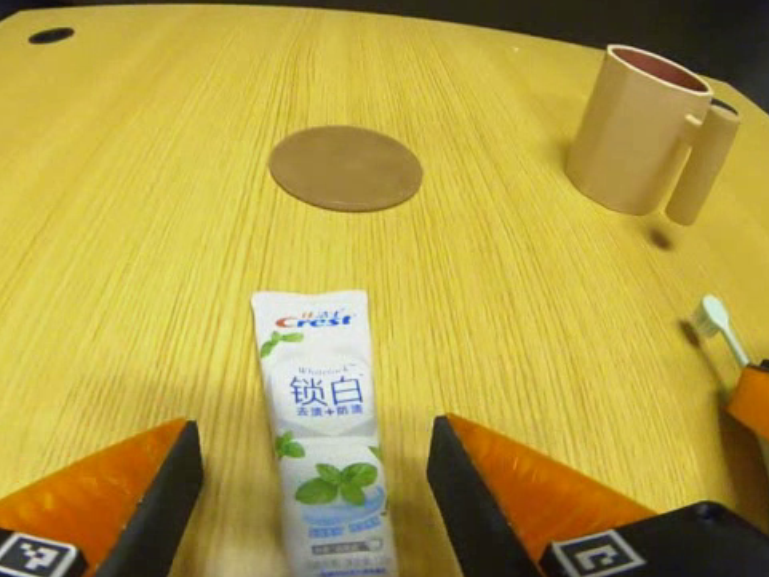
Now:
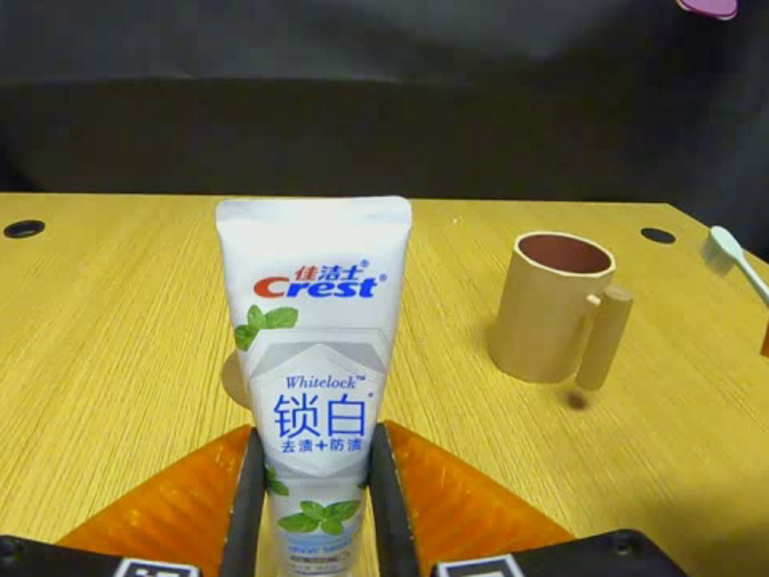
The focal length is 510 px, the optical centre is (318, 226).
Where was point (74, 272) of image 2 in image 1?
[102, 70]
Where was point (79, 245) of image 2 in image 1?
[109, 46]
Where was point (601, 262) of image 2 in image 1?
[697, 86]
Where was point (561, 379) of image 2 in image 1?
[648, 211]
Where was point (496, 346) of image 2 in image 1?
[575, 168]
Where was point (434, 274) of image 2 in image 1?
[498, 89]
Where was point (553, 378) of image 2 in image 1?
[639, 209]
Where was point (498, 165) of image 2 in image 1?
[564, 10]
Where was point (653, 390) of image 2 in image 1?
[729, 245]
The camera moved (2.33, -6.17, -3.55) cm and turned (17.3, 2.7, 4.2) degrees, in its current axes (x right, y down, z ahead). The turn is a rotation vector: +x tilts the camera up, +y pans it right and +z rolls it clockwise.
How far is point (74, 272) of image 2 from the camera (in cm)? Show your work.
Same point in image 1: (102, 70)
Lens distortion: too large to triangulate
Depth ~ 45.2 cm
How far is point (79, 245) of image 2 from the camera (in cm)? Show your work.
Same point in image 1: (109, 46)
Lens distortion: too large to triangulate
Depth ~ 51.4 cm
